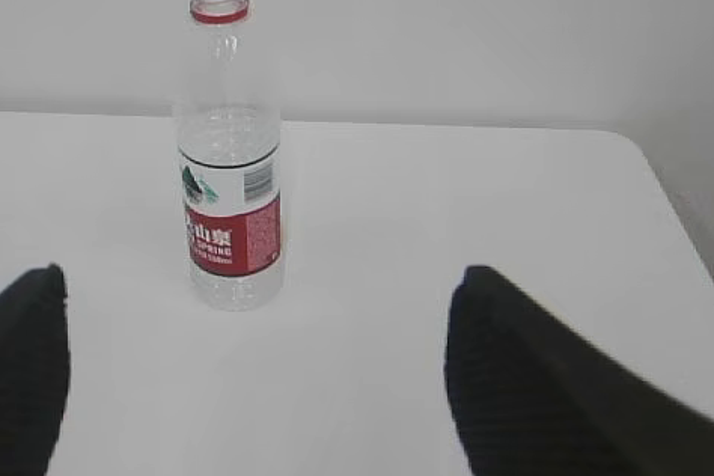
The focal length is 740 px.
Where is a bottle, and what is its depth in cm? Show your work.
Pixel: (228, 110)
Endpoints: (178, 145), (279, 141)
Span in pixels = sqrt((279 - 178)**2 + (145 - 141)**2) = 101 px
Physical span ~ 5.8 cm
Distance from the camera = focal length * physical span / span in pixels = 740 * 5.8 / 101 = 42.5 cm
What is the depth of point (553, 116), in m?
0.671
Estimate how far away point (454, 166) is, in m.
0.615
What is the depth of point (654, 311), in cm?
47.9
